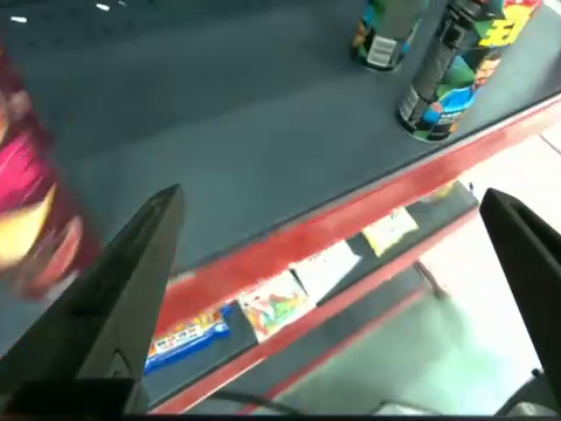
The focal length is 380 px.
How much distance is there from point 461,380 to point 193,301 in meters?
1.191

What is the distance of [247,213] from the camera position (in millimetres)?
325

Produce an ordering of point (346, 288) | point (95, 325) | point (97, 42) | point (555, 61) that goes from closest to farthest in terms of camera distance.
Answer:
1. point (95, 325)
2. point (97, 42)
3. point (555, 61)
4. point (346, 288)

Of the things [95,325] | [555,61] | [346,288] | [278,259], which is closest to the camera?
[95,325]

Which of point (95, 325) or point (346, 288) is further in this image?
point (346, 288)

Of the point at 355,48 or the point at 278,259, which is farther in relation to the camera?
the point at 355,48

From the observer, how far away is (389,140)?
15.54 inches

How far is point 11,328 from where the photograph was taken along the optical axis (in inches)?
10.14

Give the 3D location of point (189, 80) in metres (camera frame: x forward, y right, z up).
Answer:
(0.414, -0.095, 0.138)

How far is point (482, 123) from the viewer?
42.0 centimetres

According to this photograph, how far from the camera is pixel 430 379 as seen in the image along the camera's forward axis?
1164mm

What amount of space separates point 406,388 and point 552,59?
38.75 inches

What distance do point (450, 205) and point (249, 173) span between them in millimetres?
725

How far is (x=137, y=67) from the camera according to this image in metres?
0.416

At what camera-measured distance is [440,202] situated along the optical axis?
910 mm

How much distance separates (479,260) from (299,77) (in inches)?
49.66

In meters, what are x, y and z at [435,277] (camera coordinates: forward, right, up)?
(1.358, 0.570, -0.248)

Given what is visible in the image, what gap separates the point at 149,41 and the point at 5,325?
1.078 feet

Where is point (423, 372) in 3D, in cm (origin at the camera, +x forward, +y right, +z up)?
(117.2, 45.7, -51.6)

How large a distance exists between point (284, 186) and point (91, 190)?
16.0cm

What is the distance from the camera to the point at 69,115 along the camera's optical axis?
0.366 meters

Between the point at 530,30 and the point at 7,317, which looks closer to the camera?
the point at 7,317

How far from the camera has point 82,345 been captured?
2.85 inches
